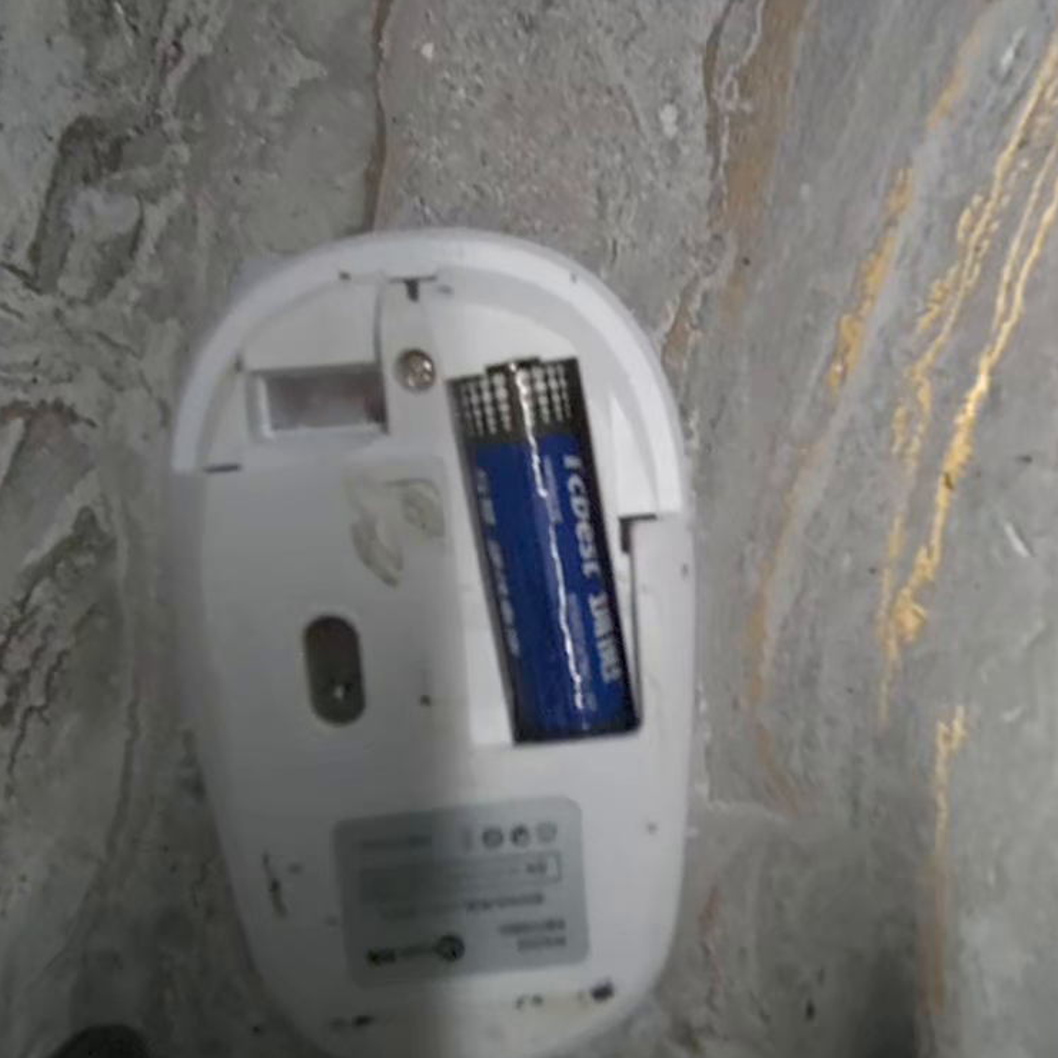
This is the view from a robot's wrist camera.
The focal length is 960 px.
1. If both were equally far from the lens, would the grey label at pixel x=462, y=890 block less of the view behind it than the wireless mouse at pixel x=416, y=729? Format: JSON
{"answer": "yes"}
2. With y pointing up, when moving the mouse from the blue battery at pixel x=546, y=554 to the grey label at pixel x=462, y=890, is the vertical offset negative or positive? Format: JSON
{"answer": "negative"}
